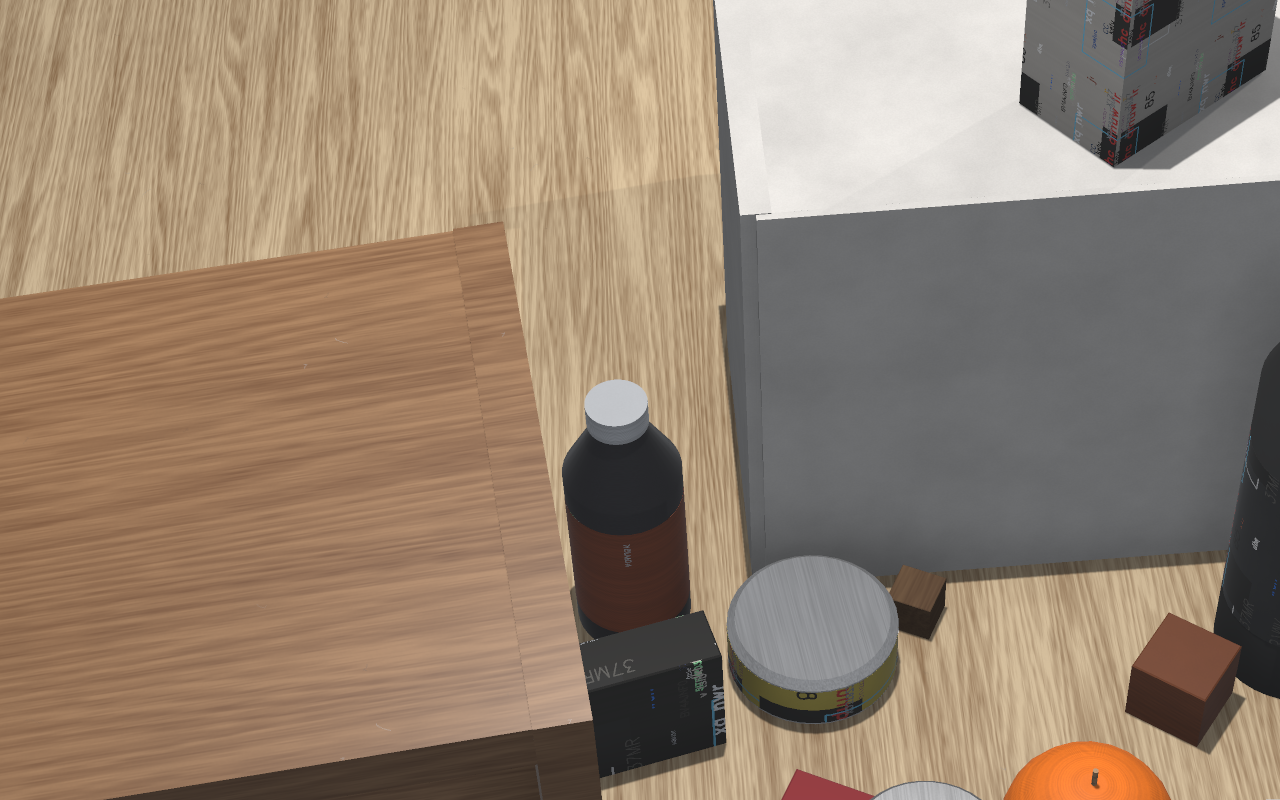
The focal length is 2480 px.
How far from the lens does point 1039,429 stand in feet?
3.969

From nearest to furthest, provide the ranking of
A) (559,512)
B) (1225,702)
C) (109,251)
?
(1225,702)
(559,512)
(109,251)

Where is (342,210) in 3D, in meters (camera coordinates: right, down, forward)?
(-0.180, -0.114, 1.500)

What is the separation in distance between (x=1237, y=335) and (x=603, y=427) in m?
0.301

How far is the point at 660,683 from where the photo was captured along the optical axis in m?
1.170

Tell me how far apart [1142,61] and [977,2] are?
0.461 feet

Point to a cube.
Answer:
[918, 600]

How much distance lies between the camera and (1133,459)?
1.230 m

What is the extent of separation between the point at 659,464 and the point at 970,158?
0.208 meters

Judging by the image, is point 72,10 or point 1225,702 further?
point 72,10

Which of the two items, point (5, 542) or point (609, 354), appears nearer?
point (5, 542)

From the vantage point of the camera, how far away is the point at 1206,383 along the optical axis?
119.2 centimetres

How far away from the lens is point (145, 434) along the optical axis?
0.815m

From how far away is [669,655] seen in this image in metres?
1.170

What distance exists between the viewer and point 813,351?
45.72 inches

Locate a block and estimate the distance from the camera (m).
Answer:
(1182, 679), 1.185 m

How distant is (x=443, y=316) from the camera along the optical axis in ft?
2.770

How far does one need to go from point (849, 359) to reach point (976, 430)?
84 mm

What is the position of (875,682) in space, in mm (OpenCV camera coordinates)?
(115, 138, 1216)
